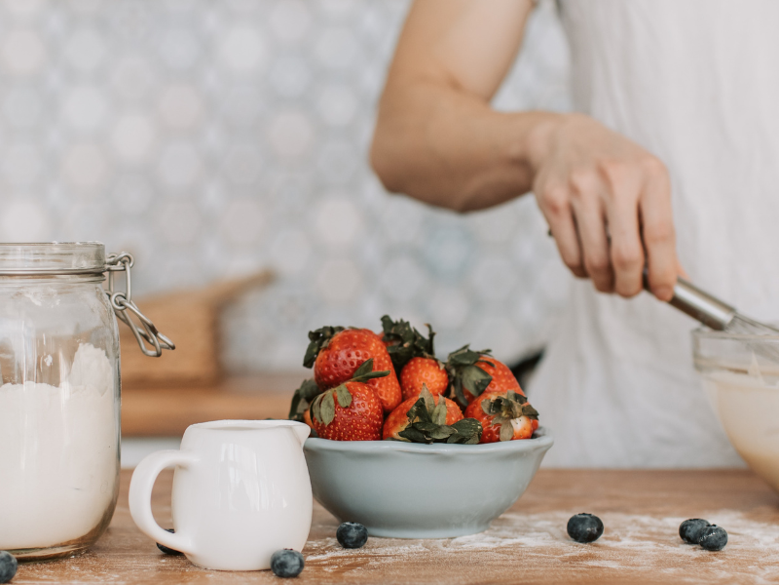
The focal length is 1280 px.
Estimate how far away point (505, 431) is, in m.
0.685
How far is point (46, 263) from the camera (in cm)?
62.9
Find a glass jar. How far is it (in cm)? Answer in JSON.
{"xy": [3, 397], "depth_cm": 60.7}
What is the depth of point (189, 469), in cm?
62.3
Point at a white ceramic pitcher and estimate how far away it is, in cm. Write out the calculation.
Position in the image: (230, 493)
Opposite edges: (129, 512), (307, 480)
Size in the image = sqrt((307 - 129)^2 + (512 - 480)^2) = 181 px
Real size ≈ 8.8 cm
Distance = focal length * real size / size in the image = 1280 * 8.8 / 181 = 62.2 cm
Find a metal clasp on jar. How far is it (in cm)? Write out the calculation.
Position in the image: (129, 308)
Opposite edges: (108, 256), (157, 356)
Size in the image = sqrt((157 - 108)^2 + (356 - 256)^2) = 111 px
Real size ≈ 5.9 cm
Distance = focal length * real size / size in the image = 1280 * 5.9 / 111 = 68.0 cm
